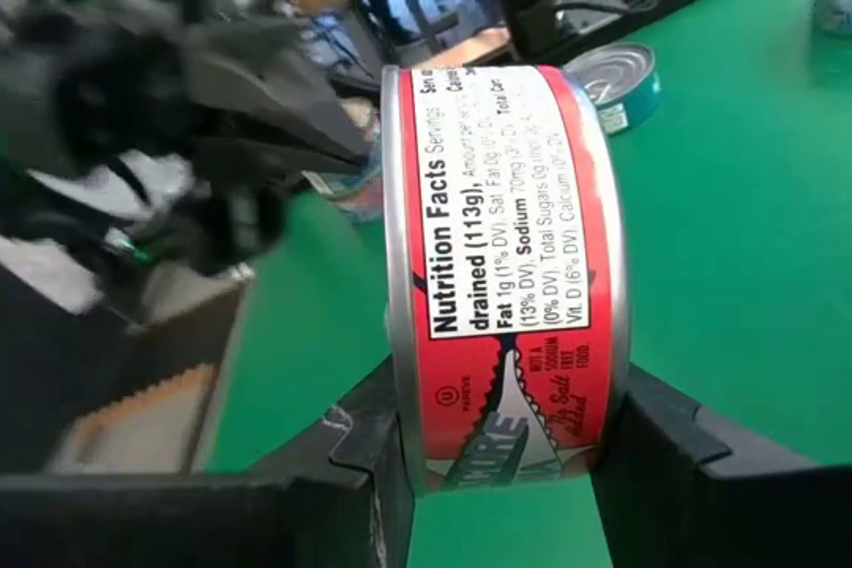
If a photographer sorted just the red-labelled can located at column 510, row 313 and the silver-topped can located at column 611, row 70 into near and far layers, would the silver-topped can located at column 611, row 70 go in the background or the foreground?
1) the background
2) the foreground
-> 1)
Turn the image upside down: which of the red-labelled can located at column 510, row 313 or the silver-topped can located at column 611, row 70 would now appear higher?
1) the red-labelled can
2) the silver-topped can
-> 1)
